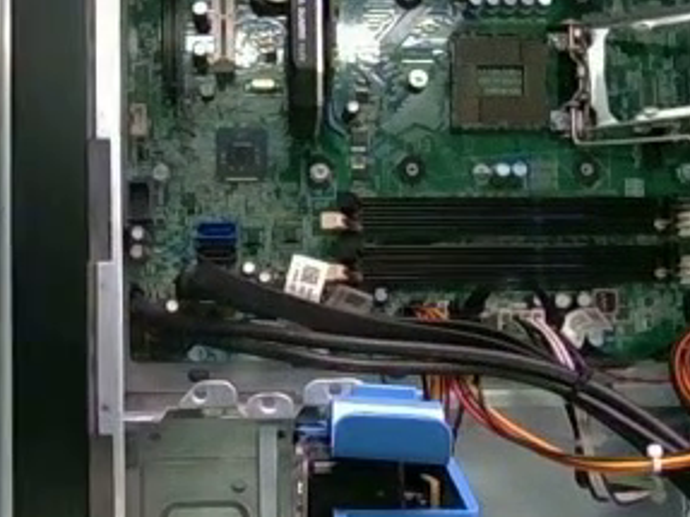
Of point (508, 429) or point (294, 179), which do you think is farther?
point (294, 179)

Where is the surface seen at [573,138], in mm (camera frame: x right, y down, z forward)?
(96, -49, 411)

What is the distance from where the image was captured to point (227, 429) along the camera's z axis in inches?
15.63

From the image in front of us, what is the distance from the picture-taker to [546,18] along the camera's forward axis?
421 millimetres

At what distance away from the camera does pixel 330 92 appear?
1.290 ft

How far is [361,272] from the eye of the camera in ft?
1.287

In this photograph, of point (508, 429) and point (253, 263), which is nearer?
point (508, 429)

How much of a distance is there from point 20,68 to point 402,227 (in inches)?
7.52

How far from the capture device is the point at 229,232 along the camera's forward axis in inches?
15.43

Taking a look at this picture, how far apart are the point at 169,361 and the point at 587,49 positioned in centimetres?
21.9

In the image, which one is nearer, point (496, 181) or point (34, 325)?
point (34, 325)

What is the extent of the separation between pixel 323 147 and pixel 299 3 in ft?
0.251

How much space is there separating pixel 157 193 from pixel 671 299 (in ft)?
0.724

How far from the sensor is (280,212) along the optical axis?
40.0 cm

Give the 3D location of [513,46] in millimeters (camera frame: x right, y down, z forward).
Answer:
(71, -88, 417)

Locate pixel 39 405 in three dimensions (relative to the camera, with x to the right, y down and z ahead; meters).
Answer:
(-0.076, 0.036, 0.231)

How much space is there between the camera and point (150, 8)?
0.409 m

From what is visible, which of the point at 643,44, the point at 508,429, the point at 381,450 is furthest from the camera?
the point at 643,44

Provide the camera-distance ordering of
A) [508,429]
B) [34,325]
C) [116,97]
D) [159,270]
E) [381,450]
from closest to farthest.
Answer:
[381,450], [34,325], [116,97], [508,429], [159,270]

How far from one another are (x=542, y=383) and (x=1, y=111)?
0.255 metres

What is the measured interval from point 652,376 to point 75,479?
0.257 metres

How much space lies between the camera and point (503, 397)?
41.0 centimetres

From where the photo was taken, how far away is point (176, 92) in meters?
0.403
